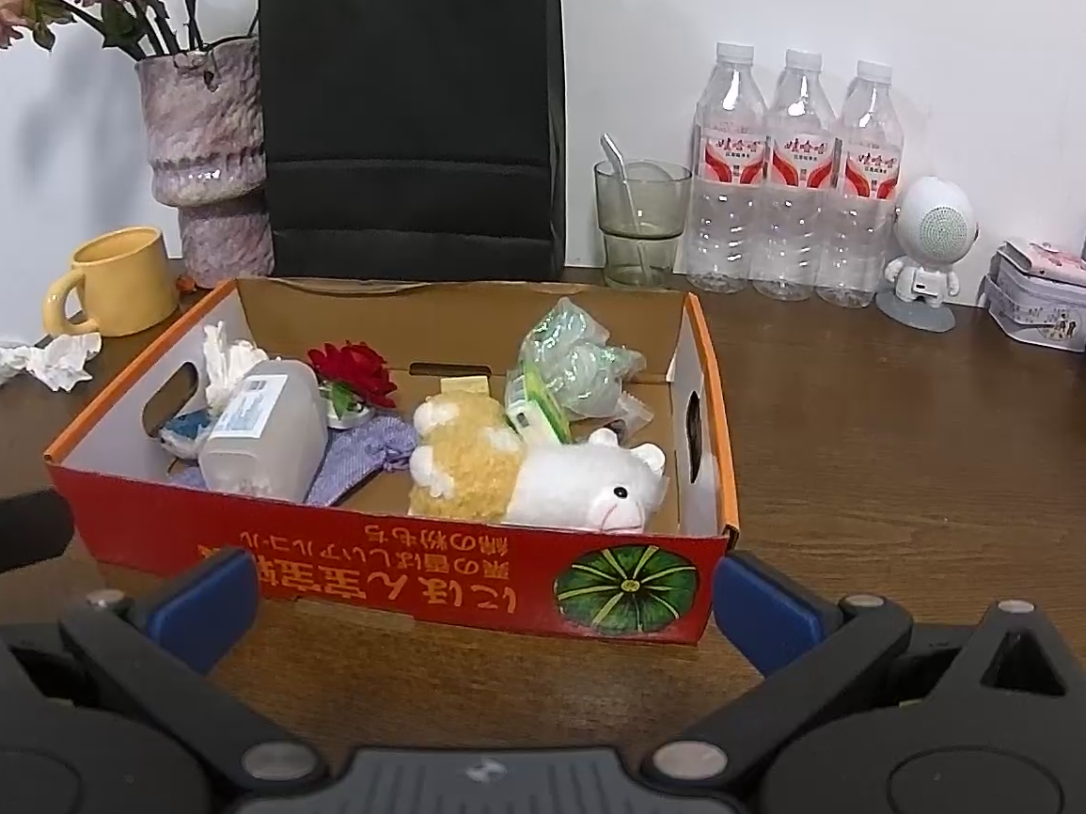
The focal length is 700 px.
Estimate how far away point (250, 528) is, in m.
0.293
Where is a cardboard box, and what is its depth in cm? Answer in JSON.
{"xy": [582, 584], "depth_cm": 27.7}
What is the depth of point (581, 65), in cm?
58.5
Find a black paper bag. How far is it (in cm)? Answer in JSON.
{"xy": [410, 62], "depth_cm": 51.1}
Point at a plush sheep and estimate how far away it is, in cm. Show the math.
Pixel: (473, 469)
Opposite edges: (413, 451), (662, 473)
Apparent span = sqrt((662 - 413)^2 + (473 - 451)^2) = 250 px
True span: about 12.3 cm
Depth = focal length * true span / apparent span = 700 * 12.3 / 250 = 34.4 cm
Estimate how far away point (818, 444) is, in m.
0.417
